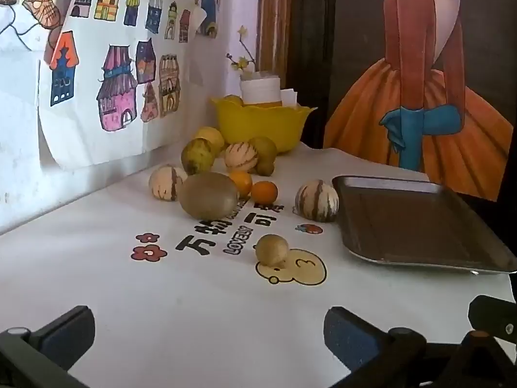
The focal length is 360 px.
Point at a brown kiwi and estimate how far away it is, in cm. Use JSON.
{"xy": [209, 195], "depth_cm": 36.7}
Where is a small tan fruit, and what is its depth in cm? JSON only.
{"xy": [272, 250], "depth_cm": 29.3}
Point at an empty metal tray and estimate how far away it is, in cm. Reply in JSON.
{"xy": [419, 226], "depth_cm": 40.0}
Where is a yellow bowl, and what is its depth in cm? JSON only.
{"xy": [262, 124], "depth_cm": 64.5}
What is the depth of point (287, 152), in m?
0.73
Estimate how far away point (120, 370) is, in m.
0.18
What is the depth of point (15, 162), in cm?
31.0
